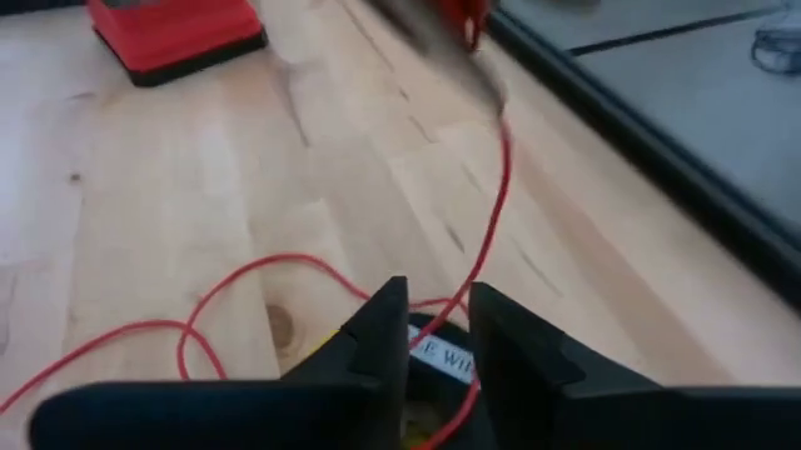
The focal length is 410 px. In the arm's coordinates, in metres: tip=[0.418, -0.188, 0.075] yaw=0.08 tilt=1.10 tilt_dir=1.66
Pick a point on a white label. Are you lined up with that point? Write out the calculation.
White label: pixel (446, 356)
Spot straight below the gripper: (435, 358)
Offset right in the image ≈ 0.003 m
Offset up in the image ≈ 0.001 m
Image right, in the arm's axes = (cos(yaw), sin(yaw)) = (cos(0.08), sin(0.08)) = (0.997, 0.080)
Image up, in the arm's axes = (-sin(yaw), cos(yaw)) = (-0.080, 0.997)
Move = offset right × image right + offset up × image up = 0.003 × (0.997, 0.080) + 0.001 × (-0.080, 0.997) = (0.003, 0.001) m
New position = tip + move = (0.418, -0.188) + (0.003, 0.001) = (0.421, -0.187) m
Length of the move = √(0.003² + 0.001²) = 0.003 m
Lined up (within 0.02 m)? 0.003 < 0.02, so yes
